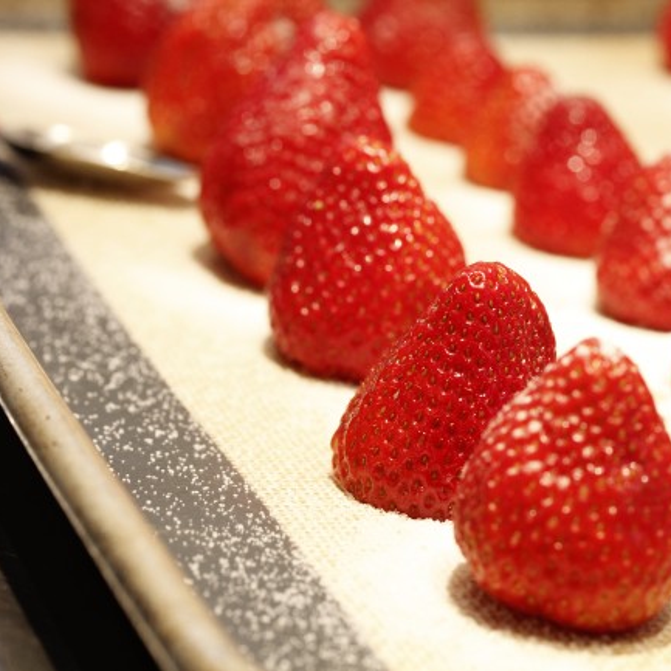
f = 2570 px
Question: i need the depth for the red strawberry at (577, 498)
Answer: 0.372 meters

